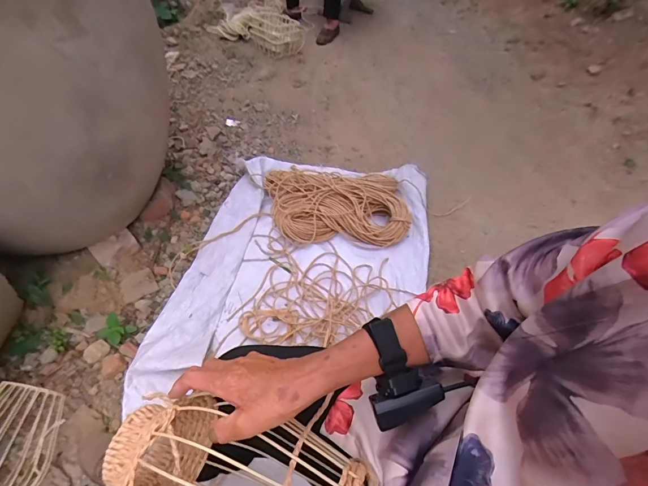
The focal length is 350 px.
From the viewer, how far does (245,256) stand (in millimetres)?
1144

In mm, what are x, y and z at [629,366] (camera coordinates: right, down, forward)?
(169, 68, 195)

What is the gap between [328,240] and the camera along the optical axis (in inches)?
46.51

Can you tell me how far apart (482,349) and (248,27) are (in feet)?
8.769

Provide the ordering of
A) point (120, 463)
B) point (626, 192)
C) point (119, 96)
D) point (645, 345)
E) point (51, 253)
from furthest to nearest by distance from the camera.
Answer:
point (626, 192) → point (51, 253) → point (119, 96) → point (120, 463) → point (645, 345)

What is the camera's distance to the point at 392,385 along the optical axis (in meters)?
0.331

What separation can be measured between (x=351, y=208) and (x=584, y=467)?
41.51 inches

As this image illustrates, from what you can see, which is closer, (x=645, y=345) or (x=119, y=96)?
(x=645, y=345)

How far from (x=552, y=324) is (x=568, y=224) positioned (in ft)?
3.794

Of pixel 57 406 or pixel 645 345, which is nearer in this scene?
pixel 645 345

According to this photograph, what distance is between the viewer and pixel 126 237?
43.50 inches

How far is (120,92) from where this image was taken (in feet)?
2.528

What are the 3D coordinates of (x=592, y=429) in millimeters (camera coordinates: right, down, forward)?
(152, 106, 200)

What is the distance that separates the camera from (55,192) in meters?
0.815

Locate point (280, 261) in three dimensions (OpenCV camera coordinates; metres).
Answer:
(-0.141, 0.059, 1.138)

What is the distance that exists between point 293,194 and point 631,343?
111.2 centimetres

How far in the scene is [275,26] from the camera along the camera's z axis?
7.714ft

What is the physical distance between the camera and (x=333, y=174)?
52.99 inches

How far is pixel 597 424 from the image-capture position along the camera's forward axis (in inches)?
7.84

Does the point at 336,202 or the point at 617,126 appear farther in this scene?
the point at 617,126

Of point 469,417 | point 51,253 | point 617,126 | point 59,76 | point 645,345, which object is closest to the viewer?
point 645,345

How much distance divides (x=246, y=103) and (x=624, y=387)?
6.033ft

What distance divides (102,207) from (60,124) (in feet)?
0.996
